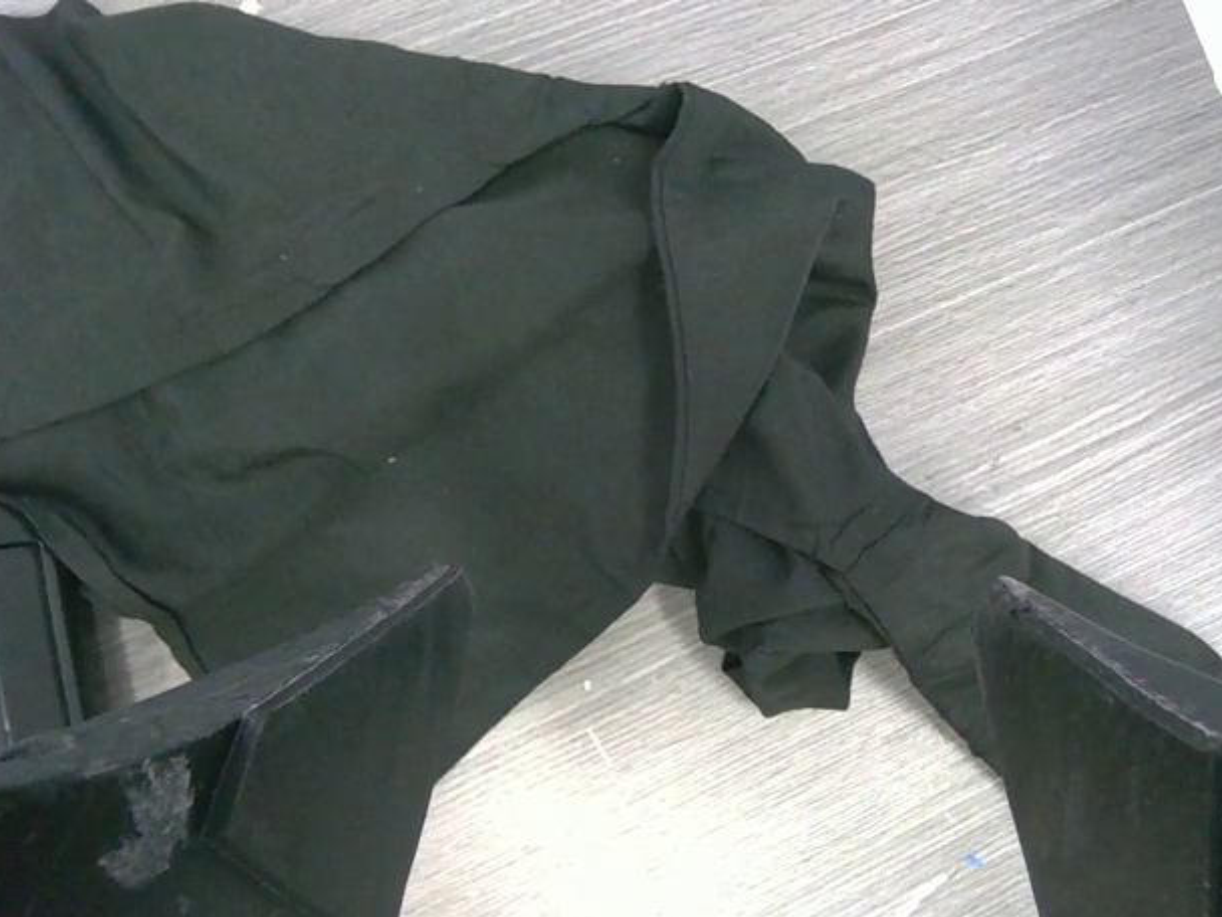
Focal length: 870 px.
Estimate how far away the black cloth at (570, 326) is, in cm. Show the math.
Real size ≈ 23.4 cm
Edge pixels: (507, 710), (610, 87)
Apparent size = √((610 - 507)² + (710 - 87)²) = 631 px
Depth = focal length · real size / apparent size = 870 · 23.4 / 631 = 32.3 cm
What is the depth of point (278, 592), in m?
0.323
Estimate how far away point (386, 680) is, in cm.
11.6
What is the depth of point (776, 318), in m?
0.287
